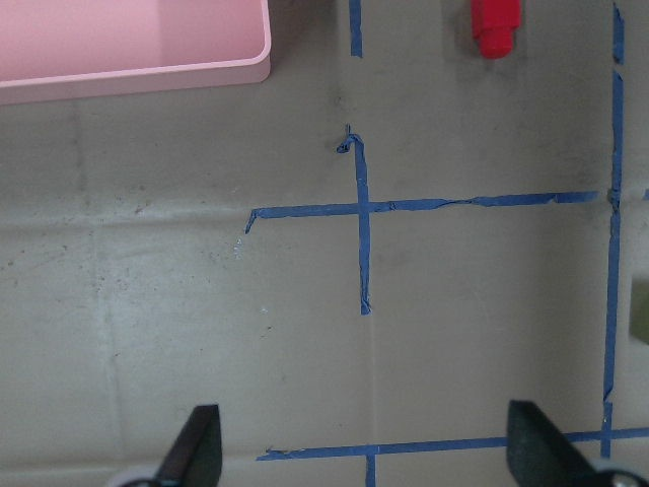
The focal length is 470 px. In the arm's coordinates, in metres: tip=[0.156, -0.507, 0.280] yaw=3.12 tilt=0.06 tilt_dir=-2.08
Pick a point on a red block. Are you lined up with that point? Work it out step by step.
Red block: pixel (497, 17)
Where the gripper would land: (332, 286)
Error right in the image: about 0.138 m
Error up in the image: about 0.227 m
Image right, in the arm's axes = (cos(yaw), sin(yaw)) = (cos(3.12), sin(3.12)) = (-1.000, 0.022)
Image up, in the arm's axes = (-sin(yaw), cos(yaw)) = (-0.022, -1.000)
Move = error right * image right + error up * image up = 0.138 * (-1.000, 0.022) + 0.227 * (-0.022, -1.000) = (-0.143, -0.224) m
Goal = tip + move = (0.156, -0.507) + (-0.143, -0.224) = (0.013, -0.731) m
Distance to move = sqrt((-0.143)^2 + (-0.224)^2) = 0.266 m
Lined up (within 0.02 m)? 0.266 >= 0.02, so no
